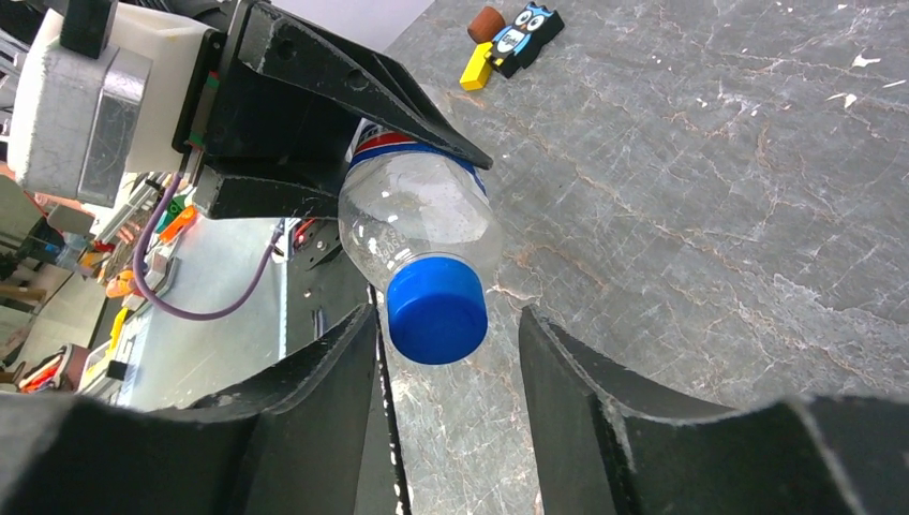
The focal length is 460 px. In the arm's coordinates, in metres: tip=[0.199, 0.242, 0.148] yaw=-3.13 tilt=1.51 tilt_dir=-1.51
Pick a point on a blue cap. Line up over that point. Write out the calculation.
Blue cap: at (436, 305)
Going straight down, the gripper lands at: (447, 311)
Offset right in the picture ≈ 0.009 m, after correcting for the viewing angle (in raw pixels, the point is left of the landing spot)
Offset up in the picture ≈ -0.008 m
Picture right, in the arm's axes = (cos(yaw), sin(yaw)) = (cos(-3.13), sin(-3.13)) = (-1.000, -0.012)
Picture up, in the arm's axes = (-sin(yaw), cos(yaw)) = (0.012, -1.000)
Move = offset right · picture right + offset up · picture up = 0.009 · (-1.000, -0.012) + (-0.008) · (0.012, -1.000) = (-0.009, 0.008) m
New position = tip + move = (0.199, 0.242) + (-0.009, 0.008) = (0.190, 0.250) m
Distance to move = √((-0.009)² + 0.008²) = 0.012 m
Lined up to begin with (within 0.02 m)? 0.012 < 0.02, so yes
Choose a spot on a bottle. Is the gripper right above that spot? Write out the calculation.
Bottle: at (418, 225)
Going straight down, the gripper lands at: (447, 311)
Offset right in the picture ≈ -0.006 m
Offset up in the picture ≈ 0.031 m
Picture right, in the arm's axes = (cos(yaw), sin(yaw)) = (cos(-3.13), sin(-3.13)) = (-1.000, -0.012)
Picture up, in the arm's axes = (-sin(yaw), cos(yaw)) = (0.012, -1.000)
Move = offset right · picture right + offset up · picture up = -0.006 · (-1.000, -0.012) + 0.031 · (0.012, -1.000) = (0.006, -0.031) m
New position = tip + move = (0.199, 0.242) + (0.006, -0.031) = (0.205, 0.211) m
Distance to move = √(0.006² + (-0.031)²) = 0.032 m
Lined up (within 0.02 m)? 0.032 ≥ 0.02, so no
